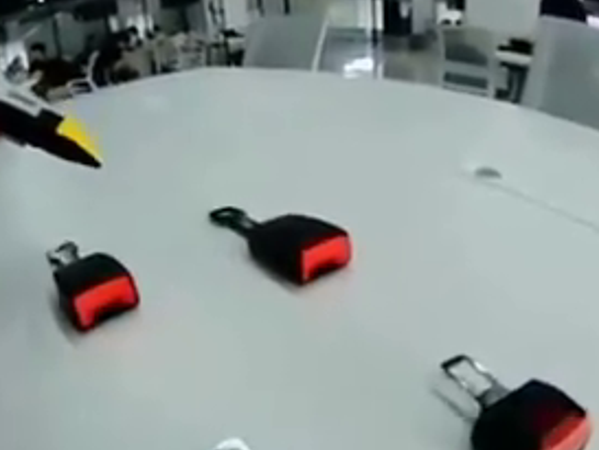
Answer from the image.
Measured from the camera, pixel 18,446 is nineteen centimetres away.
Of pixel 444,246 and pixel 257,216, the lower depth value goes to pixel 444,246.
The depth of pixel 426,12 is five hundred thirty-six centimetres.
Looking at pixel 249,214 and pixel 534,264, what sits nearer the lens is pixel 534,264.
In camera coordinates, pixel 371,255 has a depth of thirty-six centimetres.
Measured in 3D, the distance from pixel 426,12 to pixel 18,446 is six hundred nineteen centimetres.
